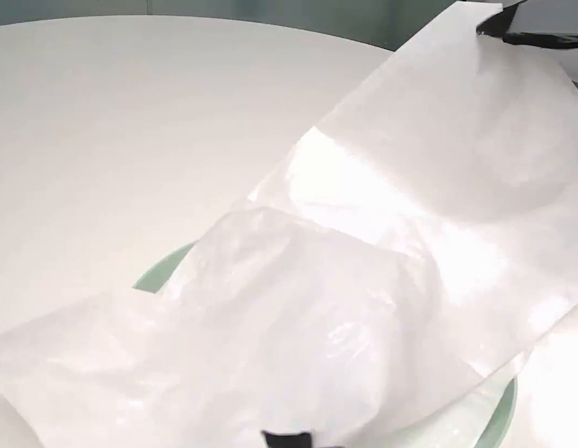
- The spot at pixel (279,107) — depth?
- 539 mm
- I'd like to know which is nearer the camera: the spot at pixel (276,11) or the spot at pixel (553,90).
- the spot at pixel (553,90)
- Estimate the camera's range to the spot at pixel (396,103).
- 256 mm
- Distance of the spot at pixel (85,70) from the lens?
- 601 mm
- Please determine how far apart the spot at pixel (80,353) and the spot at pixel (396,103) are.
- 182 mm
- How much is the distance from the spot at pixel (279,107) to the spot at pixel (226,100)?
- 55 mm
